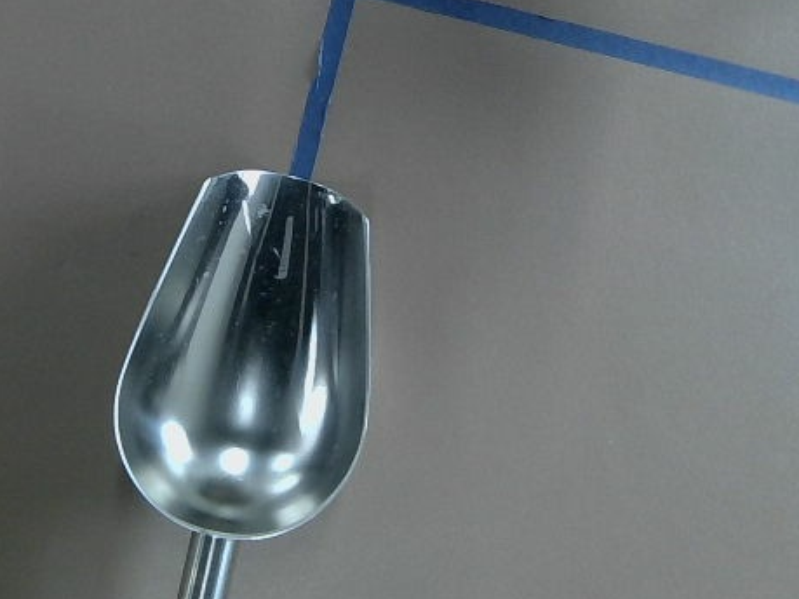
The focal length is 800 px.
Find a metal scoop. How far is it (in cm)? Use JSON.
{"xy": [242, 387], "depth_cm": 31.2}
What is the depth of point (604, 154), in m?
0.35
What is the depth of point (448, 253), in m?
0.35
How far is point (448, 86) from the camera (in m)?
0.35
